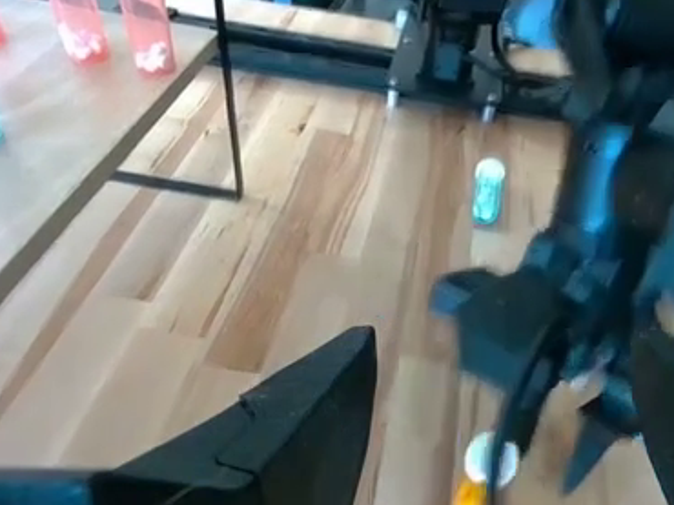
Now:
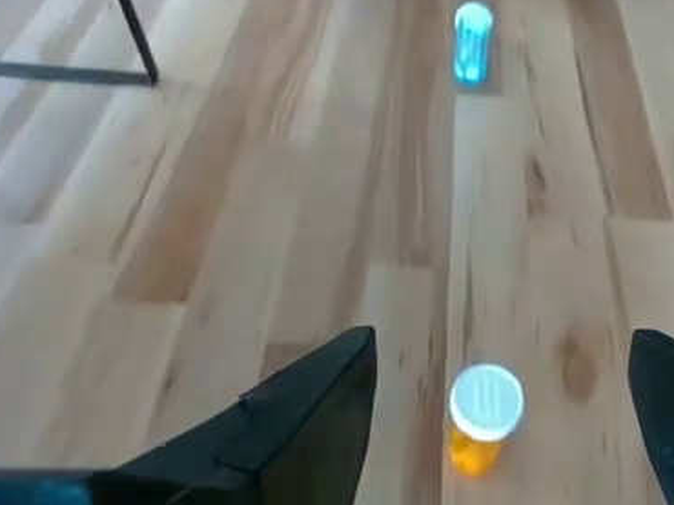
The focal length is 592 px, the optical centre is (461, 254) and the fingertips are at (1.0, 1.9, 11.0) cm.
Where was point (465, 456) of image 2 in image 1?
out of view
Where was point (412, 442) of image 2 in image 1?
out of view
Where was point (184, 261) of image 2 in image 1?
[258, 341]
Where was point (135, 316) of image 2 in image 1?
[220, 380]
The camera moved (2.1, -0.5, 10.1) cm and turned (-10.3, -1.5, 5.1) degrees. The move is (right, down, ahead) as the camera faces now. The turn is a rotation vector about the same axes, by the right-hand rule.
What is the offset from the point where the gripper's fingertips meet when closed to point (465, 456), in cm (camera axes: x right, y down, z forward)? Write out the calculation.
Same point in image 1: out of view, so can't triangulate
Depth ~ 24.5 cm
Right of the camera = (x - centre x) * depth / focal length = (465 - 461) * 24.5 / 592 = 0.2 cm
Down from the camera = (y - centre y) * depth / focal length = (456 - 254) * 24.5 / 592 = 8.4 cm
From the fingertips = (right, down, depth) - fingertips = (0.2, 8.4, 24.5) - (1.0, 1.9, 11.0) = (-0.8, 6.5, 13.5) cm
Between the fingers? no
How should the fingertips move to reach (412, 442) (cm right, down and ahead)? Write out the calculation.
Same point in image 1: out of view, so can't triangulate
Depth ~ 26.4 cm
Right of the camera = (x - centre x) * depth / focal length = (412 - 461) * 26.4 / 592 = -2.2 cm
Down from the camera = (y - centre y) * depth / focal length = (442 - 254) * 26.4 / 592 = 8.4 cm
From the fingertips = (right, down, depth) - fingertips = (-2.2, 8.4, 26.4) - (1.0, 1.9, 11.0) = (-3.2, 6.5, 15.4) cm
Between the fingers? no
